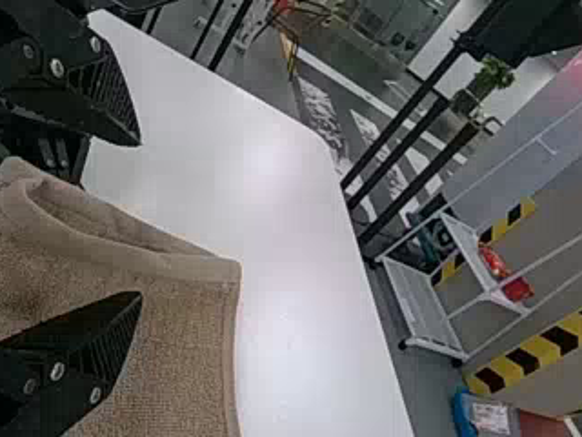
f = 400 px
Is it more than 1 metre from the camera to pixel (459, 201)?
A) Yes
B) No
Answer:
A) Yes
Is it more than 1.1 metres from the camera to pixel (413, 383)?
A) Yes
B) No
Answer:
A) Yes
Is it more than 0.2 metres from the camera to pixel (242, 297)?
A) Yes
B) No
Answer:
A) Yes
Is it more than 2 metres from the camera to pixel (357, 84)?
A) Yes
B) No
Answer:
A) Yes
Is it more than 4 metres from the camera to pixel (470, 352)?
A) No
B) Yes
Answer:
A) No
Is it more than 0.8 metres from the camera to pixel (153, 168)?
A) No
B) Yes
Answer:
A) No
